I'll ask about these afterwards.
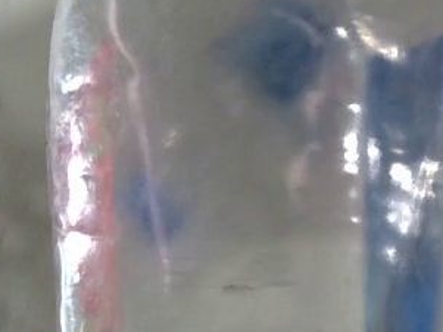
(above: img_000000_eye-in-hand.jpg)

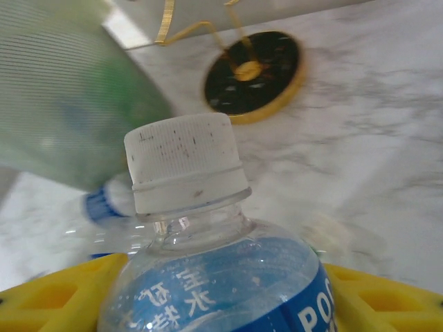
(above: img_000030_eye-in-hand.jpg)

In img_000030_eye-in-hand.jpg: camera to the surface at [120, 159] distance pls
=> 0.376 meters
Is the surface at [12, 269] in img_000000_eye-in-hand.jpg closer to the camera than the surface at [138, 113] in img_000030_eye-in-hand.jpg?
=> yep
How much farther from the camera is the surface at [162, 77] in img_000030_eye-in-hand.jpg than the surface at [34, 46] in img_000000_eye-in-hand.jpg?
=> 0.204 meters
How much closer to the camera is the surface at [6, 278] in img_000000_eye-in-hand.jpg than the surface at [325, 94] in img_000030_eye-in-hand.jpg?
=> 0.071 meters
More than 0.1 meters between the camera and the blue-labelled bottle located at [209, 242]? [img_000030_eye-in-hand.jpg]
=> nope
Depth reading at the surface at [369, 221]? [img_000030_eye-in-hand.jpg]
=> 0.254 meters
